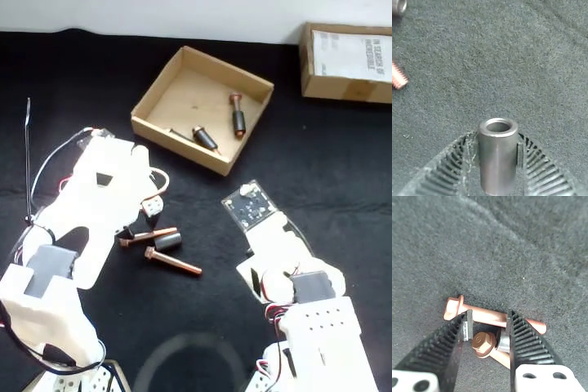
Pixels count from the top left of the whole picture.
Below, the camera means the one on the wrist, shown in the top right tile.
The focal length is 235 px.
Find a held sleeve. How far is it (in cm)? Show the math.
Position in the image: (498, 159)
Edges: (479, 157), (516, 156)
Size in pixels = √((516 - 479)² + (157 - 156)²) = 37 px
Physical size ≈ 2.0 cm
Depth = focal length × physical size / size in pixels = 235 × 2.0 / 37 = 12.7 cm
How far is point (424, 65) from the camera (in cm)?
15.9
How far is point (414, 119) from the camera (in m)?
0.158
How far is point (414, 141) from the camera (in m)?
0.158
